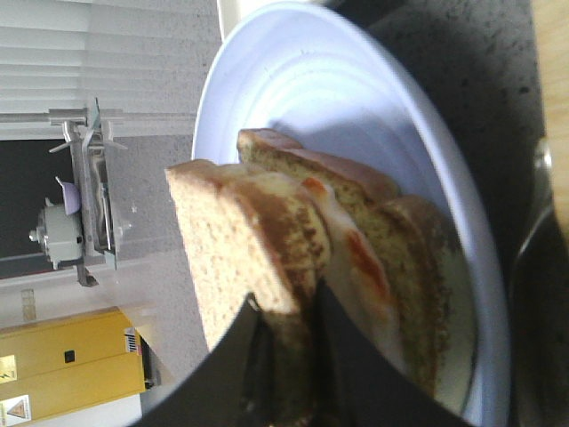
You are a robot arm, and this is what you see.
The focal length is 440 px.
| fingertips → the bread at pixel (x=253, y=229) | 31 mm |
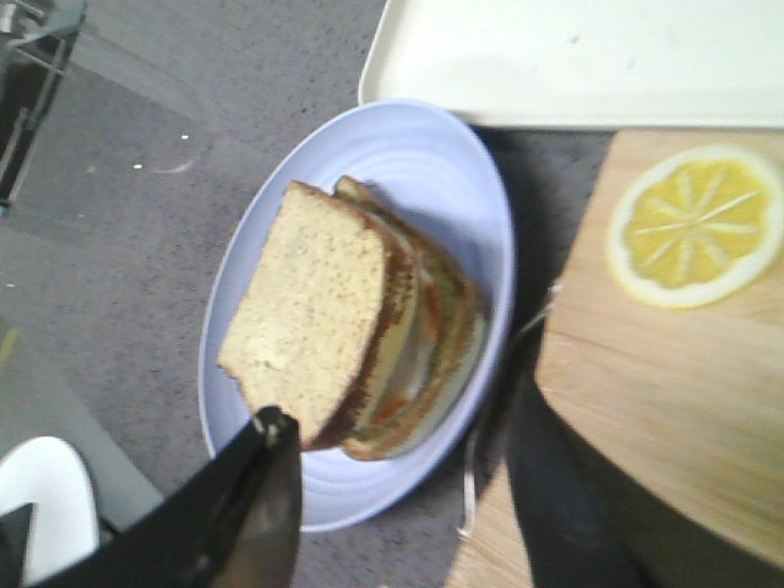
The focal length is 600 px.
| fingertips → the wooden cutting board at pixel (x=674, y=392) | 126 mm |
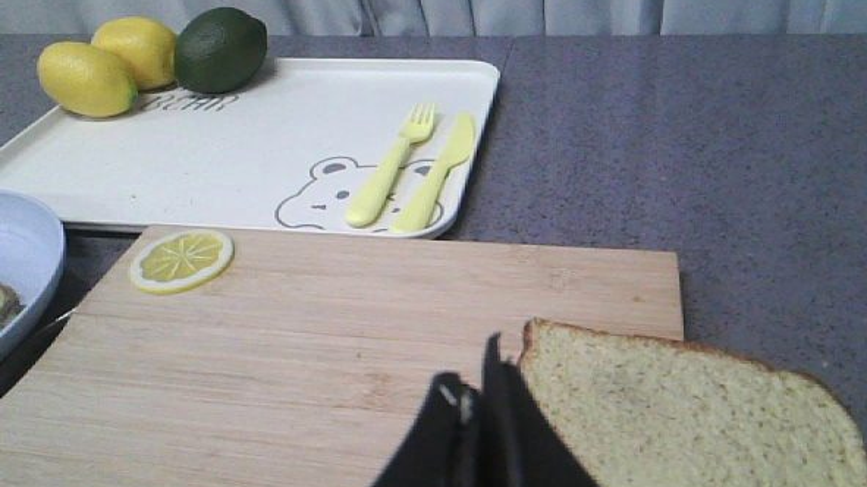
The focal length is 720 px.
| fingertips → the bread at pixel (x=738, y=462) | 202 mm |
